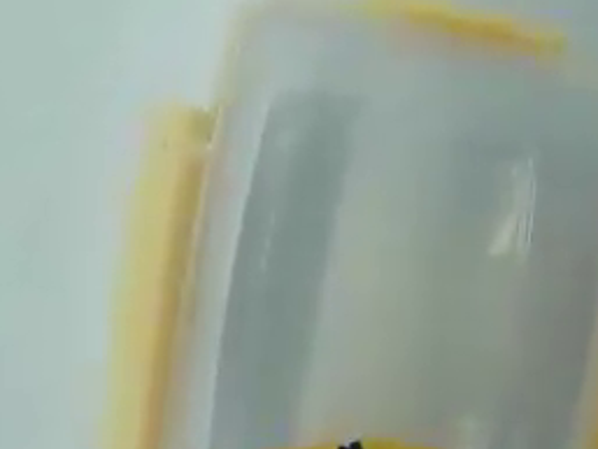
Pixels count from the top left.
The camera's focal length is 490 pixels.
Prompt: Point column 50, row 261 is how far from the camera? I need it in cm.
Response: 20.6

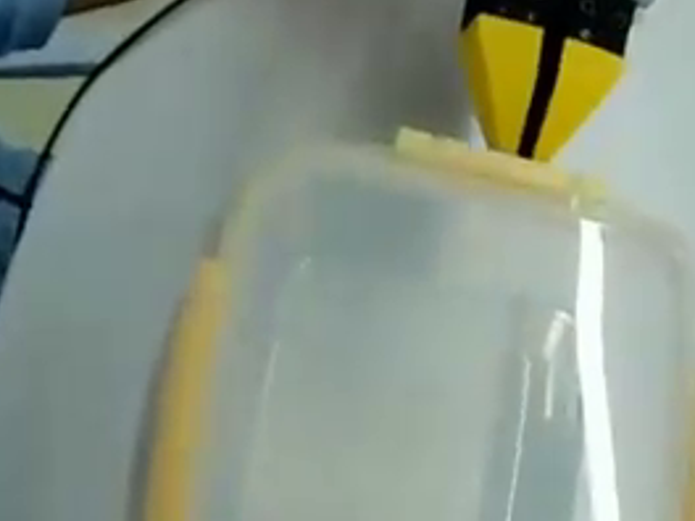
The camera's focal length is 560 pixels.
Prompt: Point column 69, row 264 is how far from the camera? I need it in cm.
Response: 22.2

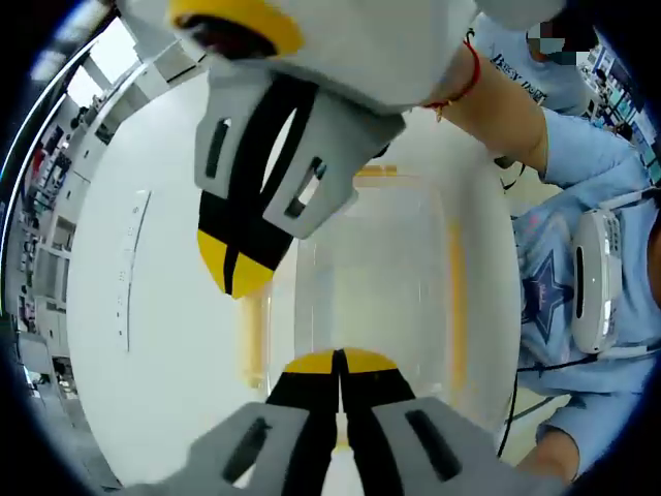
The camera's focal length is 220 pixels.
Prompt: Point column 516, row 225 is how far from the camera? I need it in cm.
Response: 21.8

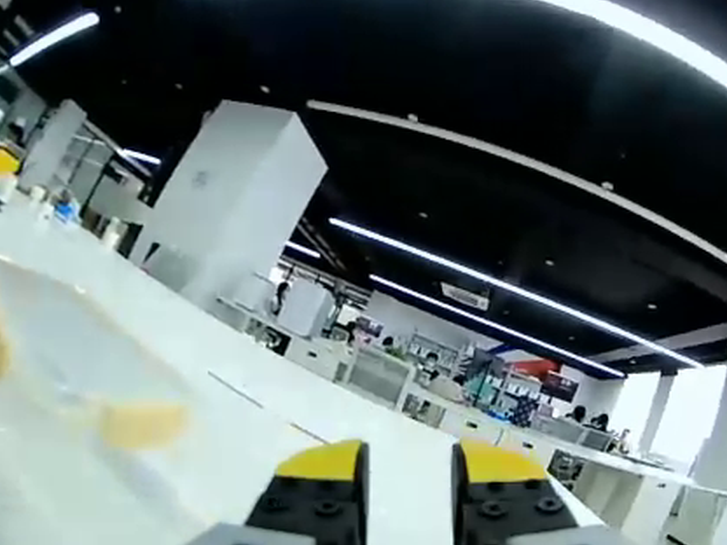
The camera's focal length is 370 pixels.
Prompt: Point column 338, row 224 is how far from the camera? I need it in cm.
Response: 501.8

